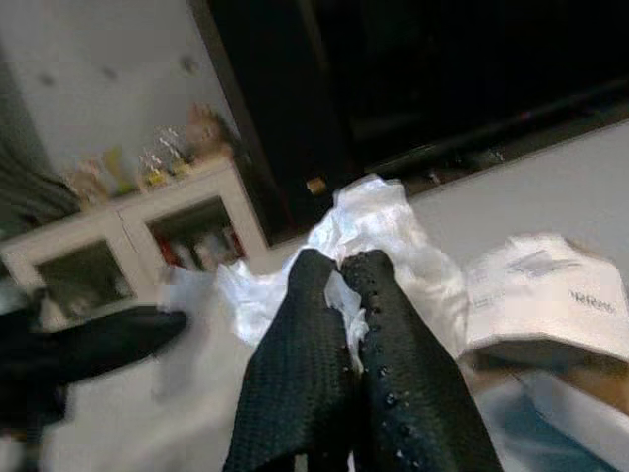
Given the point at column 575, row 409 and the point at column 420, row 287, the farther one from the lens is the point at column 575, row 409.
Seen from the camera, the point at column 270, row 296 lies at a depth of 117 mm.
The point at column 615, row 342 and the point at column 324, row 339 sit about 212 mm from each other.
